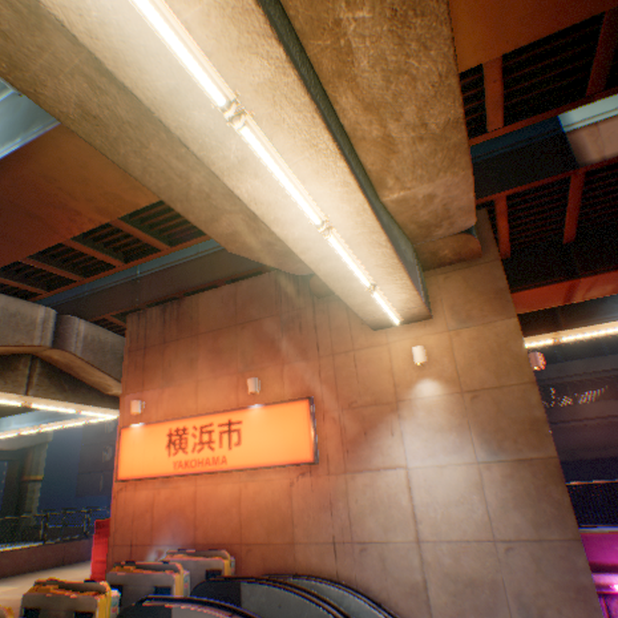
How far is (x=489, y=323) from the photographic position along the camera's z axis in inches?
399

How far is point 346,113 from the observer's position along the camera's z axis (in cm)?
535

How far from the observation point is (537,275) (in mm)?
13445

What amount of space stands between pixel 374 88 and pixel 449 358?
6.89m

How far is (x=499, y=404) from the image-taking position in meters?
9.52

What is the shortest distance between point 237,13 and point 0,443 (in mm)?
39333

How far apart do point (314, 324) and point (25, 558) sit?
643 inches

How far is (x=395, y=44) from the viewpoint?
458 cm

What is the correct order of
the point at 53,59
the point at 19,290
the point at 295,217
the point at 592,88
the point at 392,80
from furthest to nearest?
1. the point at 19,290
2. the point at 592,88
3. the point at 295,217
4. the point at 392,80
5. the point at 53,59

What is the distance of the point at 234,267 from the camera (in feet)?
46.0

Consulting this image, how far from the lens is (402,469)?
9874 mm

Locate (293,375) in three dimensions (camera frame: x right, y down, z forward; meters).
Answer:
(-0.47, 1.84, 11.77)

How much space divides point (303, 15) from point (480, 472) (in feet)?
29.2

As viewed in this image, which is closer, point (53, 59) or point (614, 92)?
point (53, 59)

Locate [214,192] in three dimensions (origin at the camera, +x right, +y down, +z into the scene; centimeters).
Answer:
(-146, -180, 647)

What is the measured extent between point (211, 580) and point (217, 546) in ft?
9.66

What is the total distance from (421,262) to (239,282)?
227 inches

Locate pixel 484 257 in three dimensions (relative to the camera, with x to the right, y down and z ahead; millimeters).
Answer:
(4273, -1272, 10703)

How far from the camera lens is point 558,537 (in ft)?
27.5

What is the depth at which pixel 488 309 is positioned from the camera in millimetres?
10266

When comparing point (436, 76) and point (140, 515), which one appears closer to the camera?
point (436, 76)

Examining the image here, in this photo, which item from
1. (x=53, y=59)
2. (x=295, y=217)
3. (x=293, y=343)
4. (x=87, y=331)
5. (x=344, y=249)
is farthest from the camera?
(x=87, y=331)
